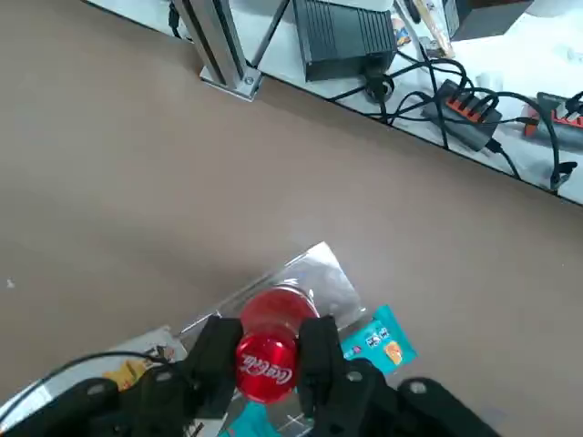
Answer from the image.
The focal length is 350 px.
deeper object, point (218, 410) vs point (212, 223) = point (212, 223)
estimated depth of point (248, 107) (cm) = 50
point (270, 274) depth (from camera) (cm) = 46
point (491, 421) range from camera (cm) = 44
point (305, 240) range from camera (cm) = 47
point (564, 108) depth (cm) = 46
